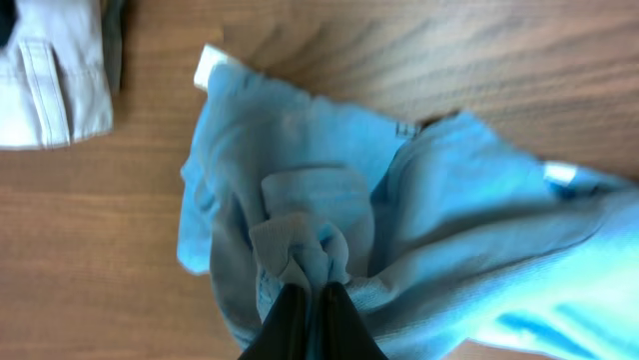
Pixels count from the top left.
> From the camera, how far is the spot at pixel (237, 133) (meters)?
0.202 meters
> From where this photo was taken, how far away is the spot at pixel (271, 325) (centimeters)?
6.6 centimeters
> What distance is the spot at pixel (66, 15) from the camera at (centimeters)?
16.1 centimeters
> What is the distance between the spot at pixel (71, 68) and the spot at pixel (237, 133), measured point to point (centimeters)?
9.2 centimeters
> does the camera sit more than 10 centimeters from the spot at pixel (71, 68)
yes
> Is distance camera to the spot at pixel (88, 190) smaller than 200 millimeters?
no
